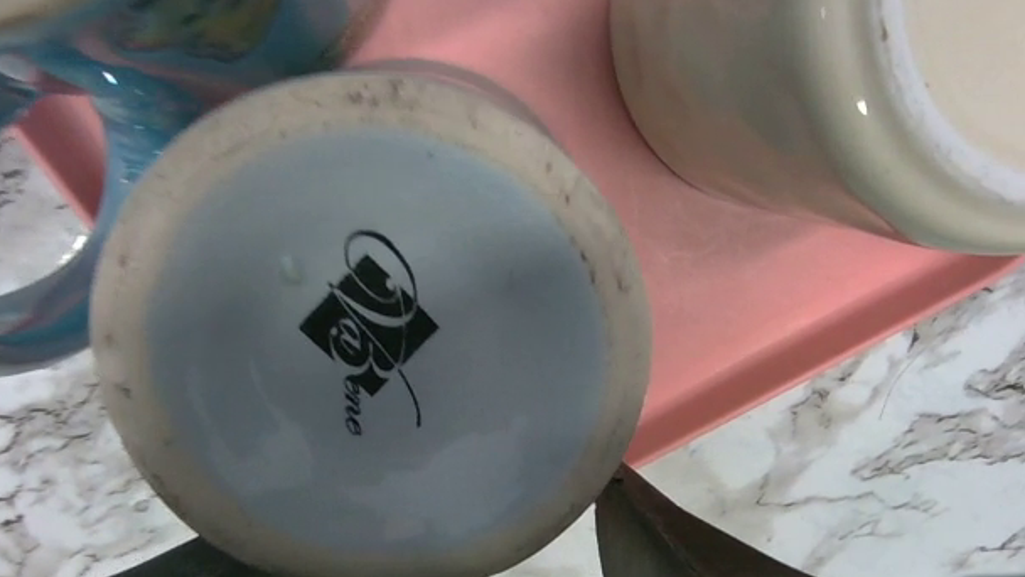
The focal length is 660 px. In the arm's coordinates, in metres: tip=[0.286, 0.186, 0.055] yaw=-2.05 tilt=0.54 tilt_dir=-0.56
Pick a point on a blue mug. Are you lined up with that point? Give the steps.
Blue mug: at (159, 51)
Going straight down, the gripper lands at: (469, 409)
Error right in the image ≈ -0.032 m
Error up in the image ≈ 0.079 m
Image right, in the arm's axes = (cos(yaw), sin(yaw)) = (cos(-2.05), sin(-2.05)) = (-0.461, -0.887)
Image up, in the arm's axes = (-sin(yaw), cos(yaw)) = (0.887, -0.461)
Move = error right × image right + error up × image up = -0.032 × (-0.461, -0.887) + 0.079 × (0.887, -0.461) = (0.085, -0.008) m
Goal = tip + move = (0.286, 0.186) + (0.085, -0.008) = (0.371, 0.178) m
Distance to move = √(0.085² + (-0.008)²) = 0.085 m
Lined up (within 0.02 m)? 0.085 ≥ 0.02, so no
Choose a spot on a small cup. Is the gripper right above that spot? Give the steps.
Small cup: at (371, 318)
Going straight down, the gripper lands at: (469, 409)
Error right in the image ≈ -0.011 m
Error up in the image ≈ 0.049 m
Image right, in the arm's axes = (cos(yaw), sin(yaw)) = (cos(-2.05), sin(-2.05)) = (-0.461, -0.887)
Image up, in the arm's axes = (-sin(yaw), cos(yaw)) = (0.887, -0.461)
Move = error right × image right + error up × image up = -0.011 × (-0.461, -0.887) + 0.049 × (0.887, -0.461) = (0.049, -0.013) m
Goal = tip + move = (0.286, 0.186) + (0.049, -0.013) = (0.335, 0.173) m
Distance to move = √(0.049² + (-0.013)²) = 0.051 m
Lined up (within 0.02 m)? 0.051 ≥ 0.02, so no
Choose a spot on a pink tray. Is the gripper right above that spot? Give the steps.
Pink tray: at (766, 299)
Going straight down, the gripper lands at: (469, 409)
Error right in the image ≈ 0.082 m
Error up in the image ≈ 0.030 m
Image right, in the arm's axes = (cos(yaw), sin(yaw)) = (cos(-2.05), sin(-2.05)) = (-0.461, -0.887)
Image up, in the arm's axes = (-sin(yaw), cos(yaw)) = (0.887, -0.461)
Move = error right × image right + error up × image up = 0.082 × (-0.461, -0.887) + 0.030 × (0.887, -0.461) = (-0.011, -0.087) m
Goal = tip + move = (0.286, 0.186) + (-0.011, -0.087) = (0.275, 0.099) m
Distance to move = √((-0.011)² + (-0.087)²) = 0.088 m
Lined up (within 0.02 m)? 0.088 ≥ 0.02, so no
